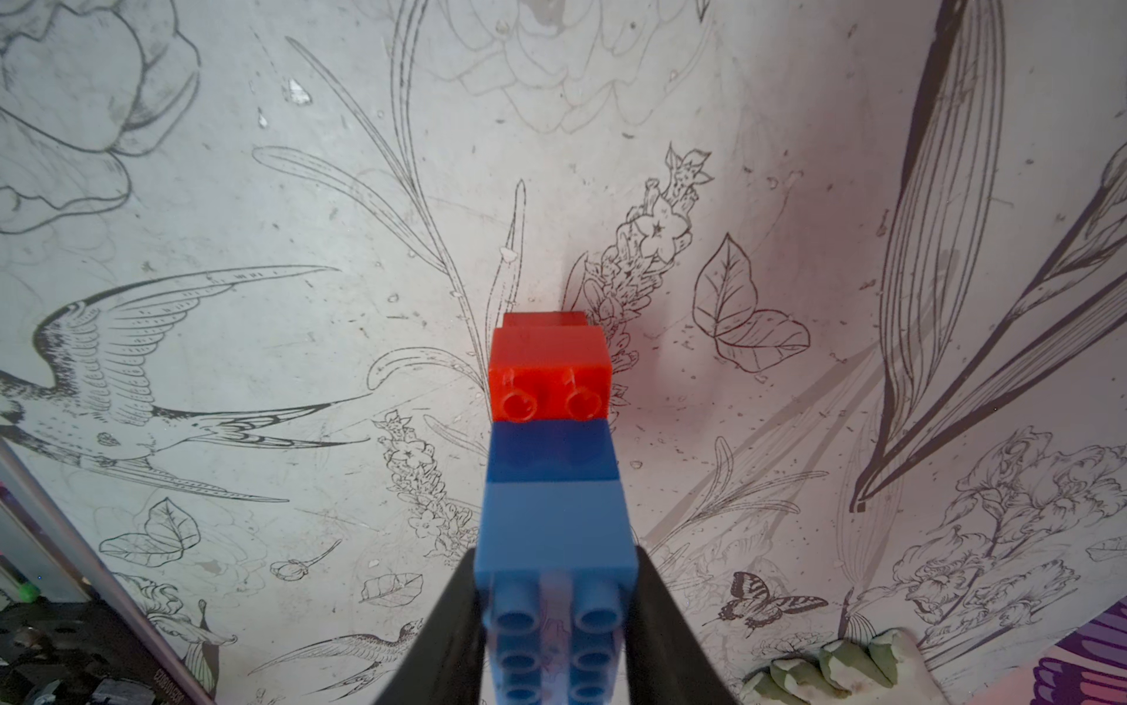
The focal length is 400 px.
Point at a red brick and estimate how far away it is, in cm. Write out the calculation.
Position in the image: (550, 378)
Edge pixels: (489, 368), (611, 366)
Span in the image = sqrt((611 - 489)^2 + (368 - 366)^2) = 122 px
Physical span ≈ 3.2 cm
Distance = focal length * physical span / span in the image = 400 * 3.2 / 122 = 10.5 cm
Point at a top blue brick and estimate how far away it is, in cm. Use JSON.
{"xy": [556, 524], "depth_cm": 8.6}
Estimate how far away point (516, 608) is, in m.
0.075
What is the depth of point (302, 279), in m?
0.144
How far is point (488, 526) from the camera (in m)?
0.085
